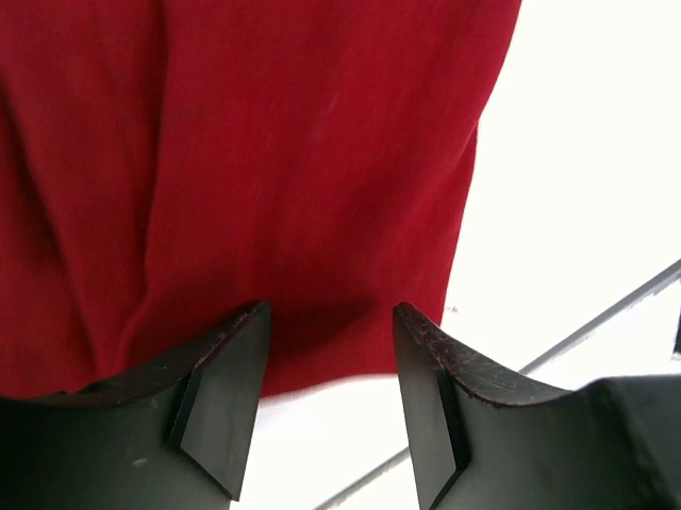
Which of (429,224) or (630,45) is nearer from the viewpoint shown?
(429,224)

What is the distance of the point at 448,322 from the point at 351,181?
9.3cm

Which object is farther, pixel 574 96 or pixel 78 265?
pixel 574 96

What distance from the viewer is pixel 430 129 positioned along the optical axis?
0.15 metres

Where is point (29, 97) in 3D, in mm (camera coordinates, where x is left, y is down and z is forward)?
(77, -40, 100)

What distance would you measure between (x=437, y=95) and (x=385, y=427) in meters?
0.16

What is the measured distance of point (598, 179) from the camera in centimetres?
21.2

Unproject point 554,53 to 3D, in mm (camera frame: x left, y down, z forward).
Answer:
(-87, -86, 170)

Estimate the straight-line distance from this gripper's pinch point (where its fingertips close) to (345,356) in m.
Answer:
0.03

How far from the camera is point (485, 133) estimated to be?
16.9 centimetres

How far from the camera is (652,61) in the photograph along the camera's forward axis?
197 mm

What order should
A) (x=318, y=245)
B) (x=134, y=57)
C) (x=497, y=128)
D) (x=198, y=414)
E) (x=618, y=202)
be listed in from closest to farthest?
(x=198, y=414) → (x=134, y=57) → (x=318, y=245) → (x=497, y=128) → (x=618, y=202)

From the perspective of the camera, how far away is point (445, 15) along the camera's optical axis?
13.7 cm

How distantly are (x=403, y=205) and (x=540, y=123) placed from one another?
7.9 centimetres

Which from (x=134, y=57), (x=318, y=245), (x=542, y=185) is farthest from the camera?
(x=542, y=185)

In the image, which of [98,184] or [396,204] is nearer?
[98,184]

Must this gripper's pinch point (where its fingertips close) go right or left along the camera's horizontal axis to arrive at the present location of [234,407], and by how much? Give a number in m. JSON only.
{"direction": "left", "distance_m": 0.024}

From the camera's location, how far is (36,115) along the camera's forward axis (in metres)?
0.10

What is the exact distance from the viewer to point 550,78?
0.17m

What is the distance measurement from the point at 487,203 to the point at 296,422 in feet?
0.42

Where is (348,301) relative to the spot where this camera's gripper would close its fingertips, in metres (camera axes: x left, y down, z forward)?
(-0.008, -0.001, 0.012)

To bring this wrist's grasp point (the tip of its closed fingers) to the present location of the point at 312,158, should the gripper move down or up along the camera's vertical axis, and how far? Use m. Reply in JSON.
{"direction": "up", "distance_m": 0.050}

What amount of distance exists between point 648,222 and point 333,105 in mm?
219

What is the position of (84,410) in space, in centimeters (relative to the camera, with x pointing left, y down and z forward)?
(3.1, 1.8, 4.9)

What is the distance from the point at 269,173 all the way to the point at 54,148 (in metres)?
0.06

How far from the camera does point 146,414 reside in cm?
6.5

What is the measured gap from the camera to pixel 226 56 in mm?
115
